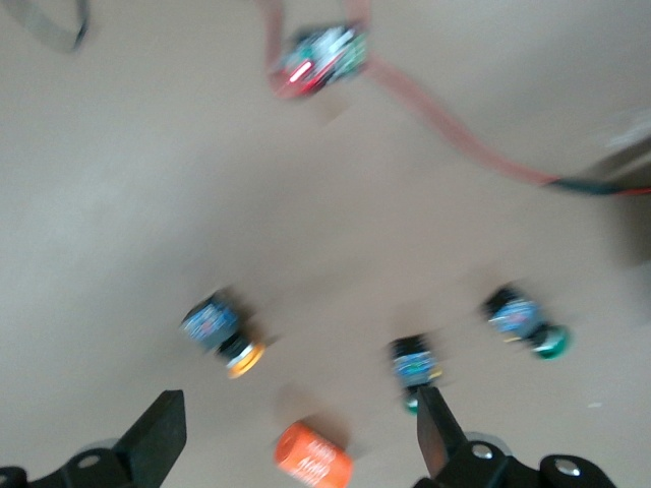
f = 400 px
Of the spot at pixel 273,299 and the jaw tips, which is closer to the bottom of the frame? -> the jaw tips
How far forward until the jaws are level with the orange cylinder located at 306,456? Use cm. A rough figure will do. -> 25
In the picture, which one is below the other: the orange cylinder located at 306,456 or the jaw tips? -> the orange cylinder located at 306,456
